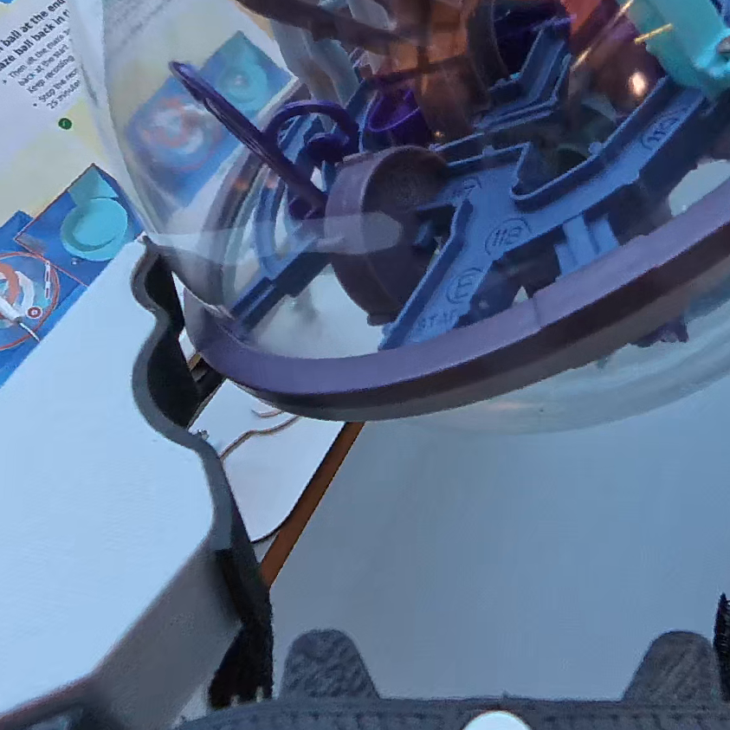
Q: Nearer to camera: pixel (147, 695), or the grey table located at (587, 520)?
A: Pixel (147, 695)
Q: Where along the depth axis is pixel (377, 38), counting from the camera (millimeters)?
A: 90 mm
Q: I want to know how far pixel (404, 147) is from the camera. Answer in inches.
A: 3.6 in
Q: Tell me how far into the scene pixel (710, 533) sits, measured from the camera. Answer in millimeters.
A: 312 mm
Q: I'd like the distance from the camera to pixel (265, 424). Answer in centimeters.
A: 56.6 cm
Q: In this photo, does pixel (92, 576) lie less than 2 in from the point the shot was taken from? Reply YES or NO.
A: NO
